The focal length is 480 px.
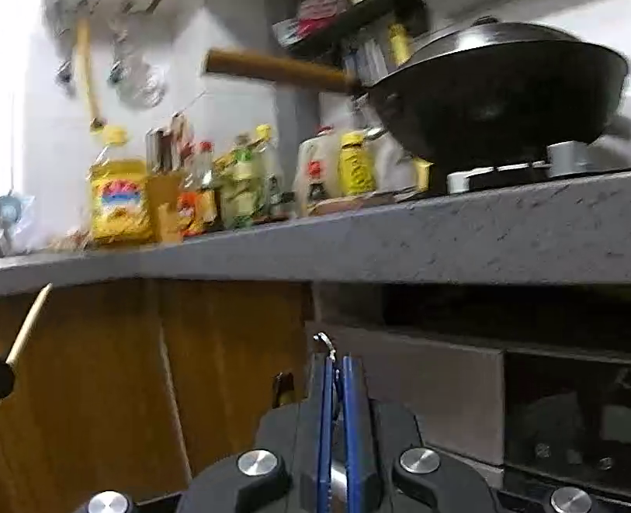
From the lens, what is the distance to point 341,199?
1076 millimetres

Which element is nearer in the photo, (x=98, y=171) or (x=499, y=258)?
(x=499, y=258)

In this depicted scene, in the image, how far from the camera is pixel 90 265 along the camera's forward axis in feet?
2.325

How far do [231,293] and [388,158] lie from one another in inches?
25.92

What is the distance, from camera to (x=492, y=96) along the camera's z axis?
1.445 feet

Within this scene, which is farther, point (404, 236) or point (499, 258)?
point (404, 236)

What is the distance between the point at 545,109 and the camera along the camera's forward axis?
1.436 feet

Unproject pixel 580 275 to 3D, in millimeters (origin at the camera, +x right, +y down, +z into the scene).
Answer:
(105, 8, 169)

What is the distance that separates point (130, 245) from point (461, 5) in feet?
3.093

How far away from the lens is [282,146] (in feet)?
4.086

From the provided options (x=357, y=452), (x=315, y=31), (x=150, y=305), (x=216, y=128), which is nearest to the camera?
(x=357, y=452)

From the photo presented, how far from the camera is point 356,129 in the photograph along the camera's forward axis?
108.1 cm

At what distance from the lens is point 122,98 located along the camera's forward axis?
1.269 metres

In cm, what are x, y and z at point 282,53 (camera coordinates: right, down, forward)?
(-9.6, -57.3, 127.0)

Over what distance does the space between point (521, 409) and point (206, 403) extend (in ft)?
1.686

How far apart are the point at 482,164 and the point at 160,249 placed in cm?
42.9

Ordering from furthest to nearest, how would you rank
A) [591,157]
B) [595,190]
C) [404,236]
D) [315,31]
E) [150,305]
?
[315,31], [150,305], [591,157], [404,236], [595,190]

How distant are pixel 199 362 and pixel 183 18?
3.564 feet

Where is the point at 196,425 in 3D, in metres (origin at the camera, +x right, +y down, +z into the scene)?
(-0.190, 0.268, 0.711)

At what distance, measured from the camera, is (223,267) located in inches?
18.07

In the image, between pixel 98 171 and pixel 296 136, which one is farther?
pixel 296 136

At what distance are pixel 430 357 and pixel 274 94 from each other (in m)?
1.135

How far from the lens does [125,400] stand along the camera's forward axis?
0.759m
